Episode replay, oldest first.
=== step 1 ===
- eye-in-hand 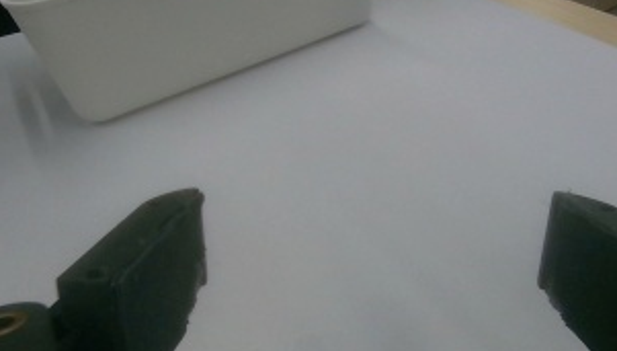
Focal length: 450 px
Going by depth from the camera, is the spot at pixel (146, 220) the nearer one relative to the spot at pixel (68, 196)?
yes
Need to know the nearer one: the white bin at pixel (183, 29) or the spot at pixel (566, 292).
spot at pixel (566, 292)
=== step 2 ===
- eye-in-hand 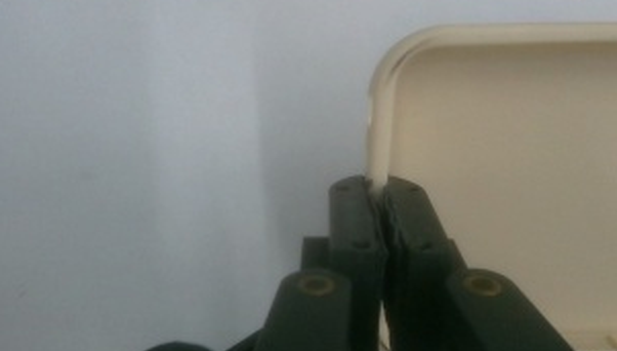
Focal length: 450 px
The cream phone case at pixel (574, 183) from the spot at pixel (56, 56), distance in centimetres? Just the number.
16.6
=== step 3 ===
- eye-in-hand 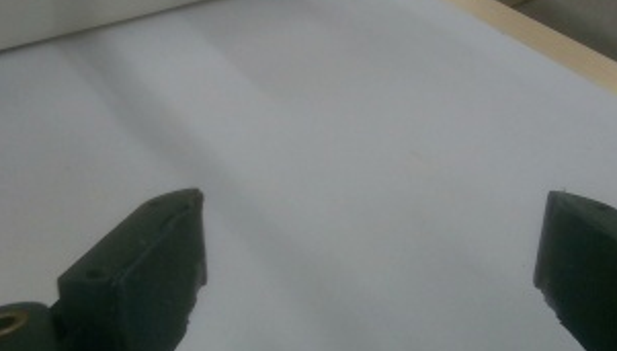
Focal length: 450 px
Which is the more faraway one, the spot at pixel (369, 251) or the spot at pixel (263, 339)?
spot at pixel (369, 251)
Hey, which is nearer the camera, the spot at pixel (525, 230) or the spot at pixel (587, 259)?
spot at pixel (587, 259)
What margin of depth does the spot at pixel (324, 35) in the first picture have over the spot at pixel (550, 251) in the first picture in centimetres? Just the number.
29.3
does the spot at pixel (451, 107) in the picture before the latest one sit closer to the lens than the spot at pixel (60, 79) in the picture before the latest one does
yes
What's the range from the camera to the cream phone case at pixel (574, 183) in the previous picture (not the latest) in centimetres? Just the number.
12.8
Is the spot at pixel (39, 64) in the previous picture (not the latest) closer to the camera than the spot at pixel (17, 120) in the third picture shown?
yes
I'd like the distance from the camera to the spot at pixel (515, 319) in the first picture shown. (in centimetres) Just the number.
19.6
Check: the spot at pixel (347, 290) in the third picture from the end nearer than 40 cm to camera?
yes
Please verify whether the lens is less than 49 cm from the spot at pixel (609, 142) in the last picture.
yes
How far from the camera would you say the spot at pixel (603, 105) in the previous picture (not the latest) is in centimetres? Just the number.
12.2
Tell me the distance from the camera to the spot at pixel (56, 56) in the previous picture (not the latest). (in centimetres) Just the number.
14.7
